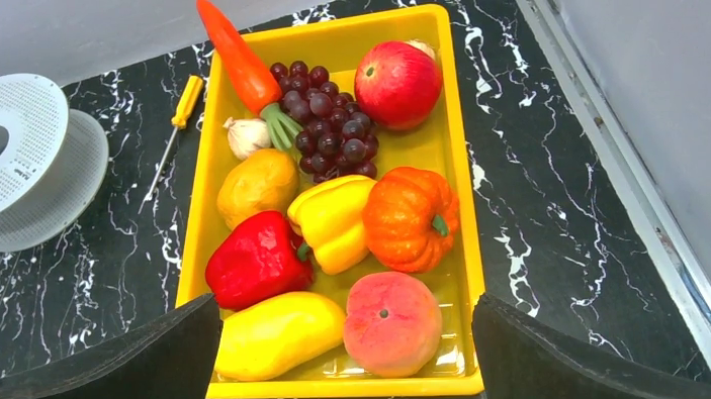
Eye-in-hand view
What's the straight-line gap from fingertip to the garlic bulb at (x=247, y=130)? Answer in millimeters. Number only.
338
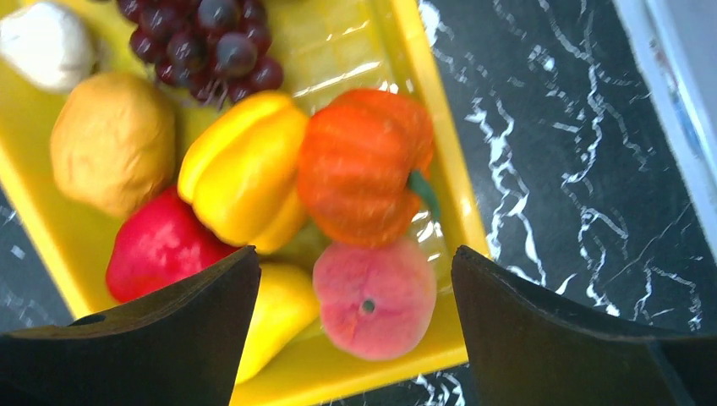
What's the straight-line gap from fingertip to the garlic bulb? Answer in millimeters. Number only.
215
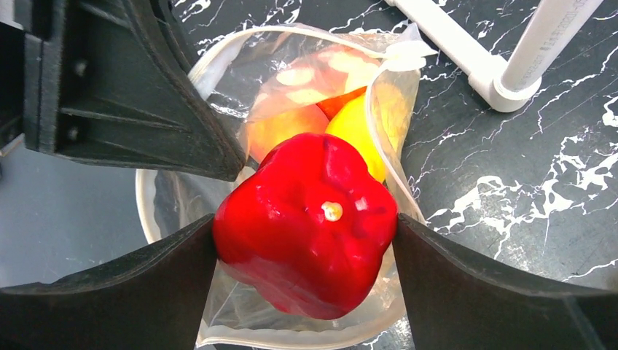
What's the straight-line gap from fingertip to the red pepper? Answer in millimeters. Number only.
39
